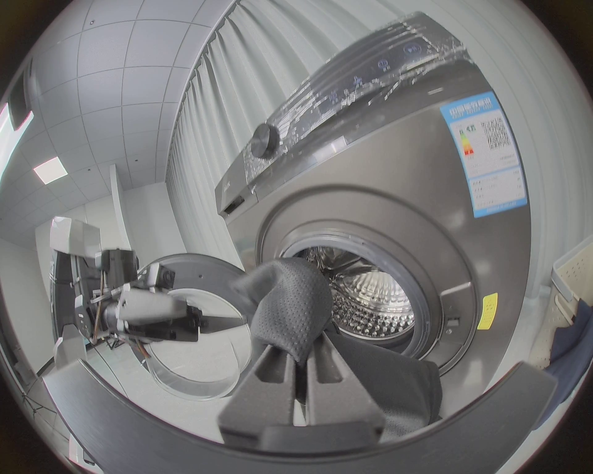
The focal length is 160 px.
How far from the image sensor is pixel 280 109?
21.1 cm

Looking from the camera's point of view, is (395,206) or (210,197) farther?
(210,197)

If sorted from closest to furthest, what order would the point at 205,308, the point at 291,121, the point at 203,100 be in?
1. the point at 291,121
2. the point at 205,308
3. the point at 203,100

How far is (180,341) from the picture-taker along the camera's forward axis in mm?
138

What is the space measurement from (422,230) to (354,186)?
0.10 m

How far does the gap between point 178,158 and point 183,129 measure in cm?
60.3

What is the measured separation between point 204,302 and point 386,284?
21.84 inches

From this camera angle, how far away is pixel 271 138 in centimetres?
22.0

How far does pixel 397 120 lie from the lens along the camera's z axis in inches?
4.88

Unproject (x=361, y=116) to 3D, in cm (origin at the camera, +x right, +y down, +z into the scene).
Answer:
(7.1, -13.3, 14.4)

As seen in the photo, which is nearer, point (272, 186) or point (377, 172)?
point (377, 172)

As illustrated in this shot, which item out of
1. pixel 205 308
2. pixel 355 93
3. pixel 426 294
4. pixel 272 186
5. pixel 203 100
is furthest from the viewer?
pixel 203 100

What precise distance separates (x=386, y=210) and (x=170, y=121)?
11.002 feet

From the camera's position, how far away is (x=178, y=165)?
222.6 cm

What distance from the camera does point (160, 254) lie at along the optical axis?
9.789 feet

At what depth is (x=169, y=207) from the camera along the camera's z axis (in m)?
3.27

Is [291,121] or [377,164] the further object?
[291,121]

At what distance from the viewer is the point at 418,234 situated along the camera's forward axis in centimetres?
15.8

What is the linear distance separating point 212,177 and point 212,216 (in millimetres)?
468

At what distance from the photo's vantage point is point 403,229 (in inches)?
6.67

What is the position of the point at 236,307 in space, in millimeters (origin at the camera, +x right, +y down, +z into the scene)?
(-152, 176, 369)

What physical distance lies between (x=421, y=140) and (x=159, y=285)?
330mm

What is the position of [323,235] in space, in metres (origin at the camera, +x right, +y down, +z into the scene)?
(0.041, -0.002, 0.245)
